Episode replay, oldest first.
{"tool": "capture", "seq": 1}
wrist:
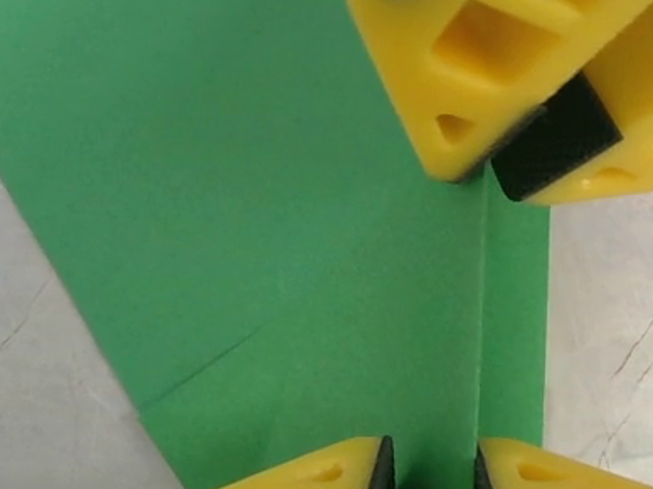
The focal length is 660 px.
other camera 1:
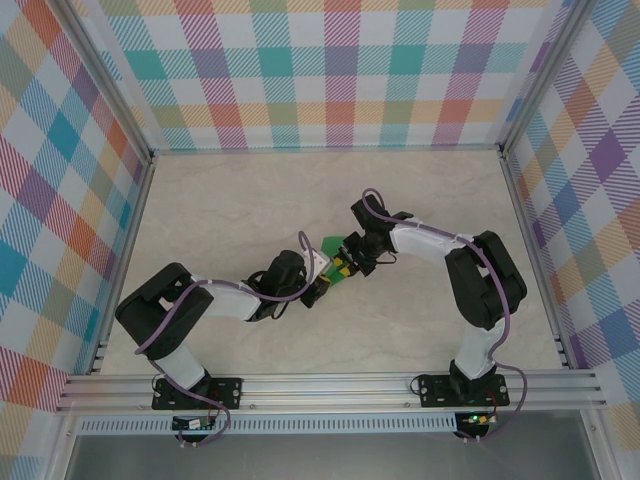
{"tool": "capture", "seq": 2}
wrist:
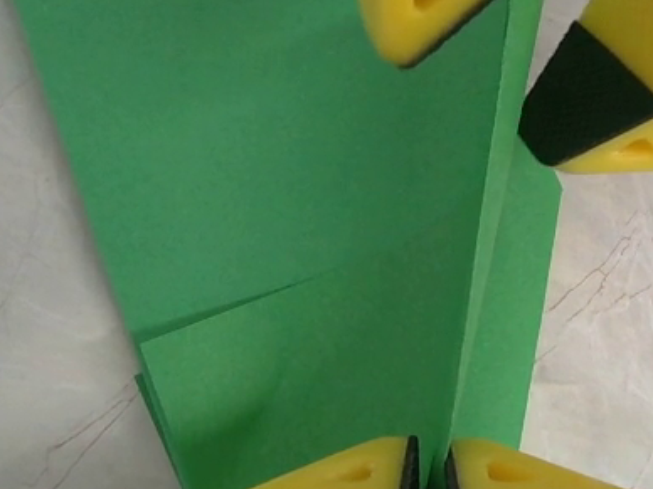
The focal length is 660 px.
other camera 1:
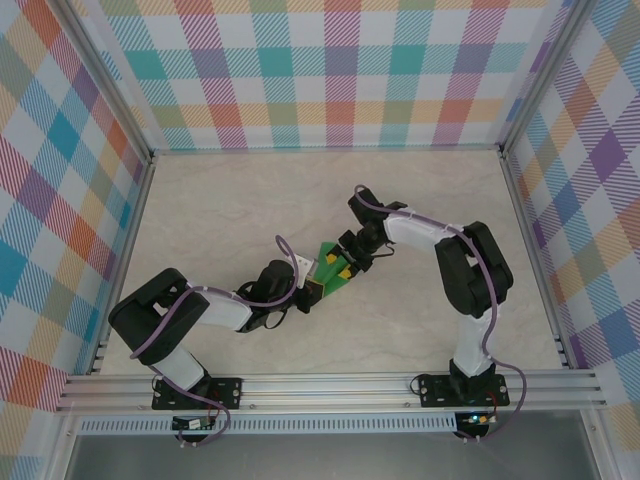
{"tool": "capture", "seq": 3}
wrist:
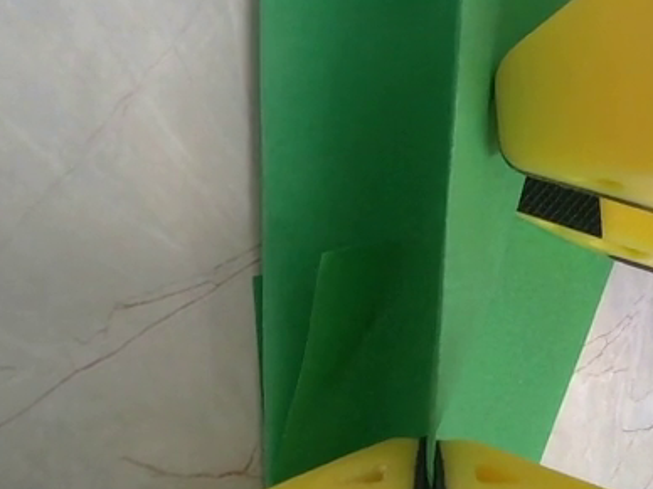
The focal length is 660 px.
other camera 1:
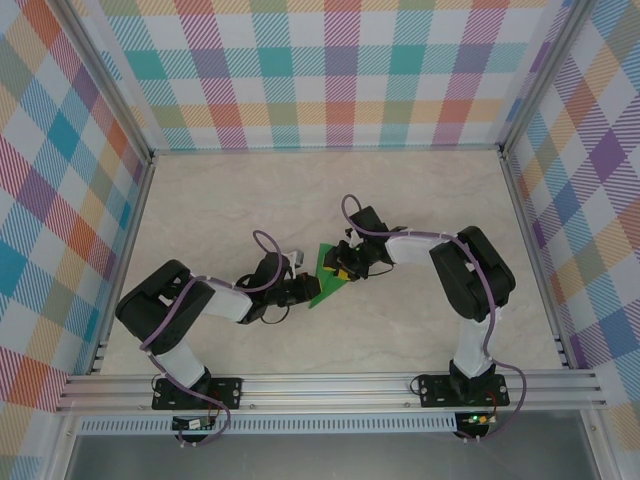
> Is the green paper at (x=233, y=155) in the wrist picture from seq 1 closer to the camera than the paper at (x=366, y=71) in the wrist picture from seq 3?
Nope.
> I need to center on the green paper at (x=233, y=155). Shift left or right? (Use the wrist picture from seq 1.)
Left.
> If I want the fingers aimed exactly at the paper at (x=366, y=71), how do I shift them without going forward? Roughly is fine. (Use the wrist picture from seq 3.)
Left by 10 millimetres, up by 49 millimetres.
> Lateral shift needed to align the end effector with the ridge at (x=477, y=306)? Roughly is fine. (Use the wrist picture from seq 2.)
Right by 10 millimetres.
